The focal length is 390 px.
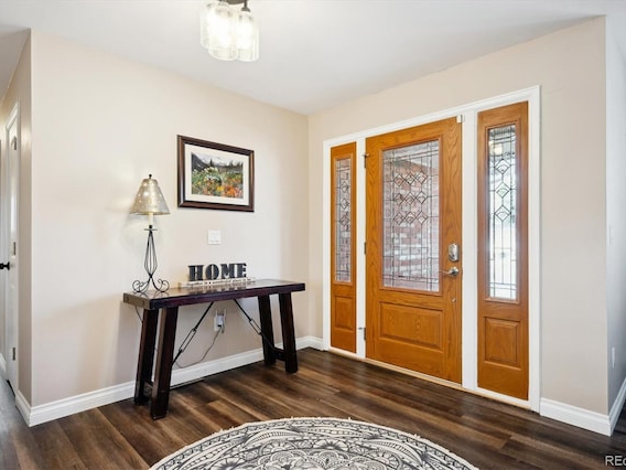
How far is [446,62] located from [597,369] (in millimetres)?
2314

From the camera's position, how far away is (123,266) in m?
2.84

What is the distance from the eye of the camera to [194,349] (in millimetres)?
3236

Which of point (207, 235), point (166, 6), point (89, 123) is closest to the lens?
point (166, 6)

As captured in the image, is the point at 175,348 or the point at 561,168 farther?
the point at 175,348

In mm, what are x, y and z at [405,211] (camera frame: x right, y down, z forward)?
(800, -205, 3312)

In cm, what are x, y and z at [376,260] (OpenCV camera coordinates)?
(58, 24, 352)

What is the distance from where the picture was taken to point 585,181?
91.1 inches

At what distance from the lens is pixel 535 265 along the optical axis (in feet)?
8.24

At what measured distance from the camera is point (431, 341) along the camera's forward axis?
311cm

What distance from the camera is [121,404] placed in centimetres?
274

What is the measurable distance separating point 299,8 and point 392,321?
8.22 ft

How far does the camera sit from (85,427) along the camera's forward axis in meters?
2.40

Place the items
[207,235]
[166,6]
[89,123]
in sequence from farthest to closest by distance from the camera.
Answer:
[207,235] → [89,123] → [166,6]

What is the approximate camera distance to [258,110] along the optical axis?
147 inches

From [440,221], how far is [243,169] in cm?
182

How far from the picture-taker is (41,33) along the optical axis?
8.21ft

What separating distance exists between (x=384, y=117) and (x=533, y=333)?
213 centimetres

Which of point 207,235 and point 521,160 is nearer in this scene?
point 521,160

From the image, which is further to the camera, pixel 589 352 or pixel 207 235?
pixel 207 235

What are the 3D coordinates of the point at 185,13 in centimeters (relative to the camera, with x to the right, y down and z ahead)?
(-75, -130, 230)

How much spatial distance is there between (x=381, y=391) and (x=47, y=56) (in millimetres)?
3246

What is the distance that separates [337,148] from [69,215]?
2.39m
